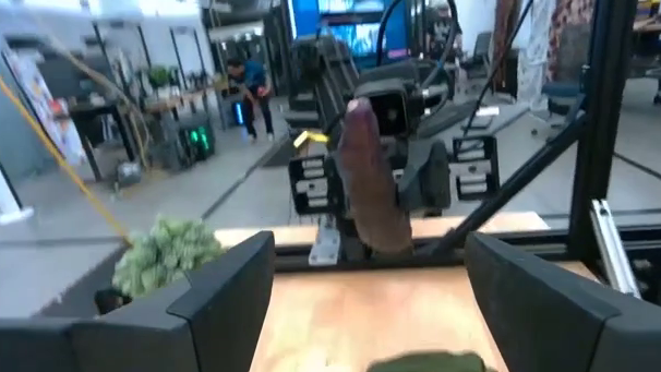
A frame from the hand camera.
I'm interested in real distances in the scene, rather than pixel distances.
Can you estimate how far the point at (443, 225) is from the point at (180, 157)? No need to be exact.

about 4.5 m

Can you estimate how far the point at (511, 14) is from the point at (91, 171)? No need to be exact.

about 5.7 m

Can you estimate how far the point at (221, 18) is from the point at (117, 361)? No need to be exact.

about 5.9 m

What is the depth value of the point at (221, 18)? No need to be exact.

about 5.2 m

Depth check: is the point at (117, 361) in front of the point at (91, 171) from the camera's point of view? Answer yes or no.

yes

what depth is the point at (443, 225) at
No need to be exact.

about 0.7 m

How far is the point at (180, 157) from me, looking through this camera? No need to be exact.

about 4.6 m

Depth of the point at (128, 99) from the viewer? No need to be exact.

about 4.3 m

